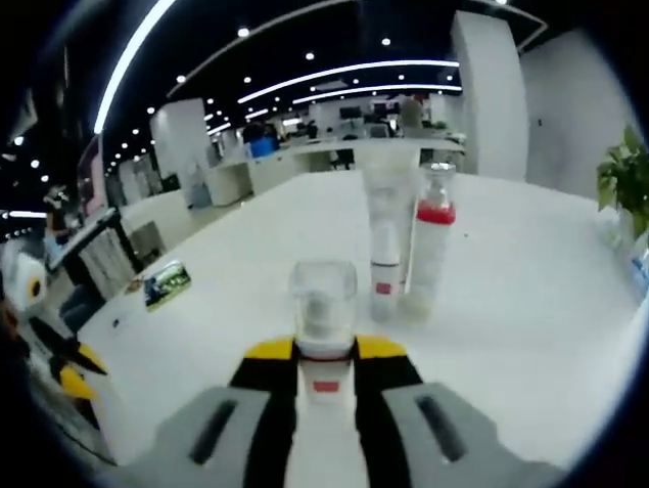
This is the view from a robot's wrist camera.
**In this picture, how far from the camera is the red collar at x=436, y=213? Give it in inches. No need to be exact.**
7 in.

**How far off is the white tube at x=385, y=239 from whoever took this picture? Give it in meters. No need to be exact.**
It's roughly 0.19 m from the lens.

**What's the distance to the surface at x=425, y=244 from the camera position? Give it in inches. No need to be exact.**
It's about 7 in away.

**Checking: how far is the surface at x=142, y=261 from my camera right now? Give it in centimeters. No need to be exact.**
Around 152 cm.

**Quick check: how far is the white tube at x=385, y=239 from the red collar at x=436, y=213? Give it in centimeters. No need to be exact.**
My estimate is 5 cm.

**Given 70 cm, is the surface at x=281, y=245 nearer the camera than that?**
yes

